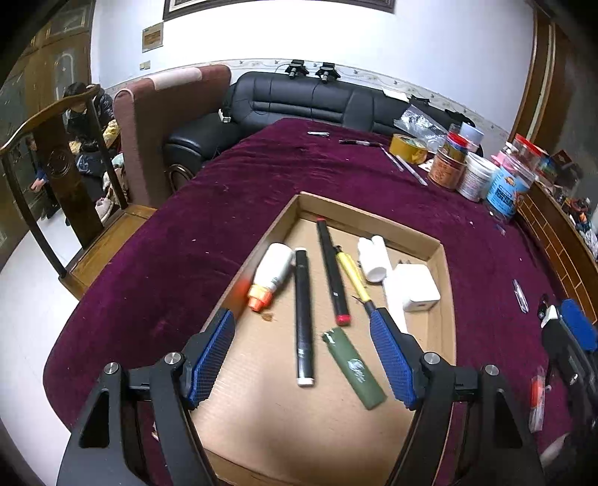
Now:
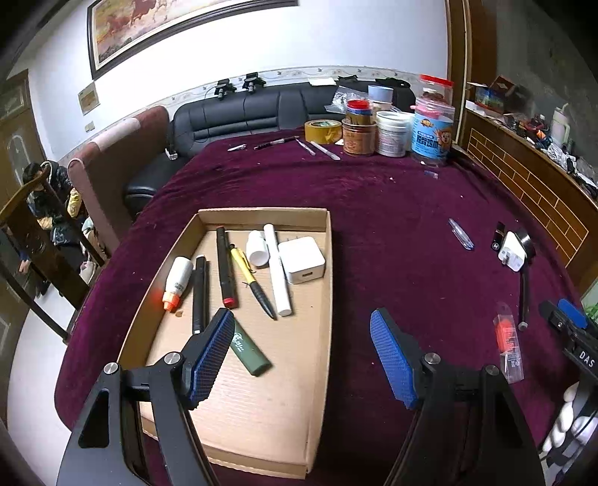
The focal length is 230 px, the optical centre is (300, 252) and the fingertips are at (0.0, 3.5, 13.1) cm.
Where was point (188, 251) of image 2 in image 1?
[280, 238]
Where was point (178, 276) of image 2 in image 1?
[278, 270]
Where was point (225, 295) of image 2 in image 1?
[342, 311]
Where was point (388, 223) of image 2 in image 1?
[473, 269]
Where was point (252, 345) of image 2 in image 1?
[373, 376]
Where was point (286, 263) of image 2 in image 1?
[408, 289]
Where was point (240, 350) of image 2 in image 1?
[360, 380]
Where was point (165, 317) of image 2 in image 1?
[245, 317]
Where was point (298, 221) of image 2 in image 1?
[406, 242]
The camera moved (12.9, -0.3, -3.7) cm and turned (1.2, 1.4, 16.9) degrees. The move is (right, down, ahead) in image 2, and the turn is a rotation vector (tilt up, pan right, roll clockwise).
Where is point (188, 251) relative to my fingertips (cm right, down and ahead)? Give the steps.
In image 1: (280, 238)
Lens distortion: too large to triangulate
Estimated depth ≈ 30.1 cm
Right of the camera ≈ -16.0 cm
Down from the camera ≈ -0.2 cm
From the fingertips = (right, down, depth) - fingertips = (-16.0, -0.2, 30.1) - (0.0, 3.5, 13.1) = (-16.0, -3.7, 17.0) cm
Is that point where the fingertips would close? no
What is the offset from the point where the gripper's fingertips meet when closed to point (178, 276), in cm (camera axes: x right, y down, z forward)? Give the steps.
In image 1: (278, 270)
Lens distortion: too large to triangulate
Estimated depth ≈ 25.2 cm
Right of the camera ≈ -14.9 cm
Down from the camera ≈ 2.9 cm
From the fingertips = (right, down, depth) - fingertips = (-14.9, 2.9, 25.2) - (0.0, 3.5, 13.1) = (-14.9, -0.6, 12.1) cm
Is that point where the fingertips would close? no
